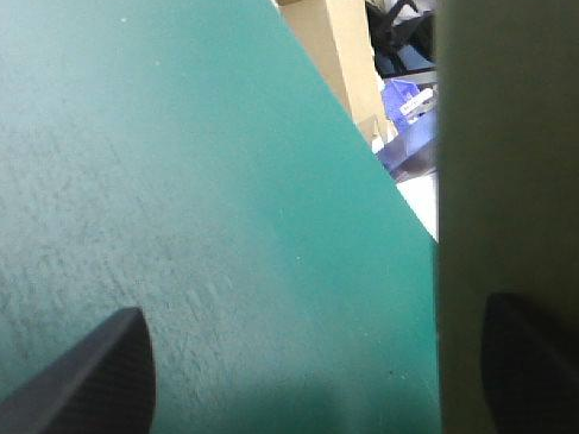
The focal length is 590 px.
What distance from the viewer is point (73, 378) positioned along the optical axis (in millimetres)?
90

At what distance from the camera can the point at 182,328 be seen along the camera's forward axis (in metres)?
0.41

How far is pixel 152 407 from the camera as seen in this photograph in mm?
121

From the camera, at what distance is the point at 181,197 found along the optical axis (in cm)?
49.2

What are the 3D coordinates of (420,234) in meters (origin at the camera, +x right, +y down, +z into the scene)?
(0.192, 0.026, 0.858)

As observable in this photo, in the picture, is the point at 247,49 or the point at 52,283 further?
the point at 247,49

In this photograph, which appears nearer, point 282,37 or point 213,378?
point 213,378

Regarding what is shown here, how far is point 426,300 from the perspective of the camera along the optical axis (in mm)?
734

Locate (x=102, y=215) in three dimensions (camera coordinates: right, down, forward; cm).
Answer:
(-13.0, -0.1, 41.6)

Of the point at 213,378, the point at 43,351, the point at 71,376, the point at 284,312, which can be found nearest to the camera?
the point at 71,376

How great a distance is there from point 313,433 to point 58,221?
0.23 meters

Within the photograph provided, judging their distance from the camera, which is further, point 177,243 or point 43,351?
point 177,243

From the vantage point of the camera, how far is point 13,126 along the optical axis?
406 mm

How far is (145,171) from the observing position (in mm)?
479

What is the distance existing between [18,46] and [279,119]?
0.34m

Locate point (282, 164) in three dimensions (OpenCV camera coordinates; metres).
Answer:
(-0.008, -0.060, 0.666)

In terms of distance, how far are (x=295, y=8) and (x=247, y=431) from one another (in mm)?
1379

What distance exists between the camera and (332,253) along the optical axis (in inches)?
24.75

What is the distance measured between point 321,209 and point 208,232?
0.679ft

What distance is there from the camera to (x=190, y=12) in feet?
2.38

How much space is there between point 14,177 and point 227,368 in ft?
0.62

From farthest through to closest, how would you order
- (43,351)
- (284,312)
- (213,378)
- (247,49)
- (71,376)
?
(247,49), (284,312), (213,378), (43,351), (71,376)

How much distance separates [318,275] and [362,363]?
0.09 meters
